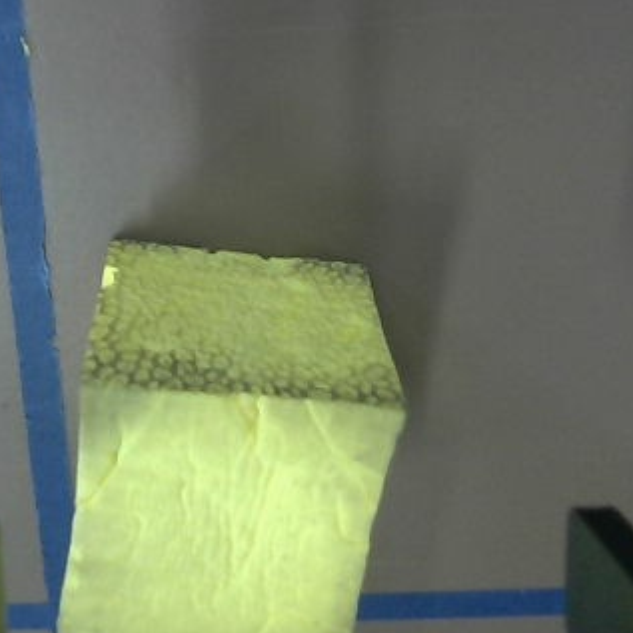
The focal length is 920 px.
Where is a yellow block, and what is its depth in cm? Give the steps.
Pixel: (234, 480)
Edge pixels: (77, 439), (387, 470)
Size in pixels = √((387 - 77)² + (470 - 439)²) = 312 px
Physical size ≈ 5.6 cm
Distance from the camera = focal length · physical size / size in pixels = 920 · 5.6 / 312 = 16.5 cm
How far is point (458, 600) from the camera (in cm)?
25.7
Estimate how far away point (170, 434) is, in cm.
16.4
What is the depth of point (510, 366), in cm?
22.8
